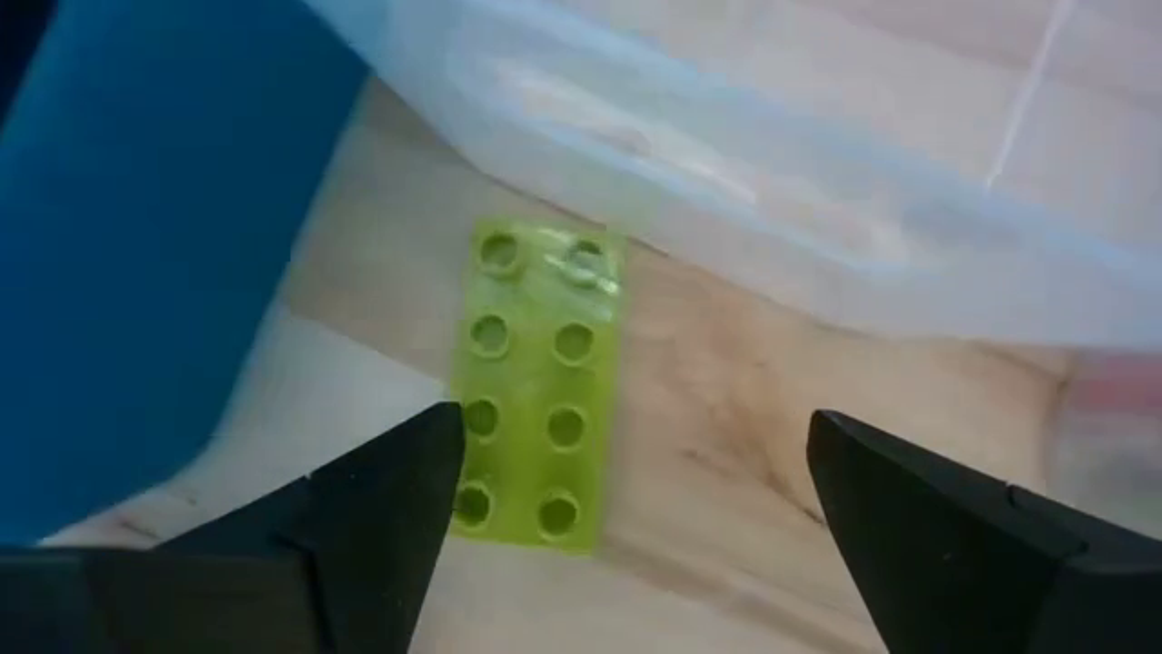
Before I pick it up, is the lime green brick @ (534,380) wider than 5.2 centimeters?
No

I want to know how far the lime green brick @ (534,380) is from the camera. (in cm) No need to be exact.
Depth: 12 centimeters.

